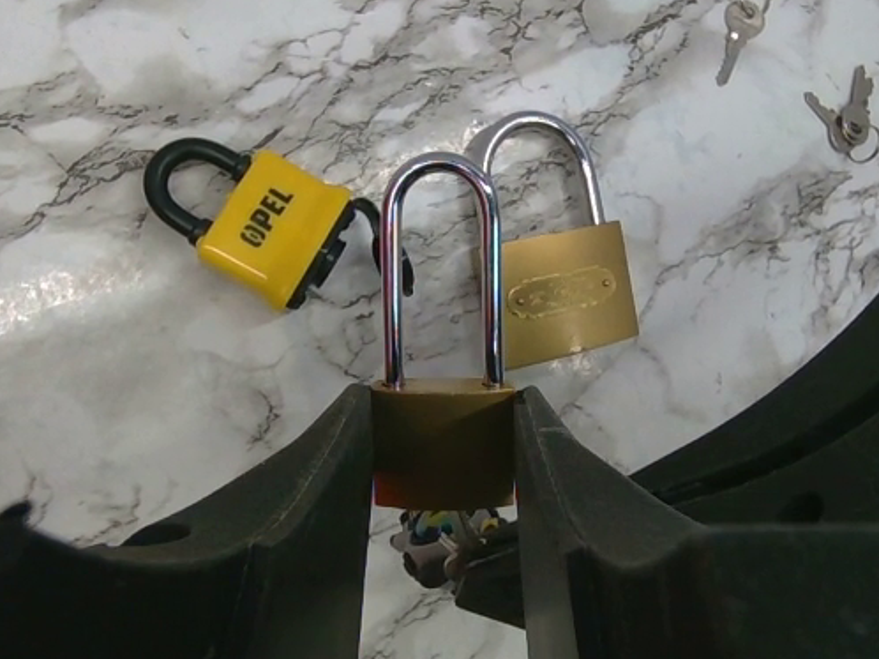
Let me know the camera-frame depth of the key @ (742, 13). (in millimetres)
332
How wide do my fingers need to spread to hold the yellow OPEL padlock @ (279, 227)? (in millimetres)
43
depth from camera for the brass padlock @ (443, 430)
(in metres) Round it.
0.14
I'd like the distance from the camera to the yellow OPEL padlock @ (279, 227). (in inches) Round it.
9
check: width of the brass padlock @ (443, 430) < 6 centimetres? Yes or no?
Yes.
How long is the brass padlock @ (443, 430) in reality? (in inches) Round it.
3
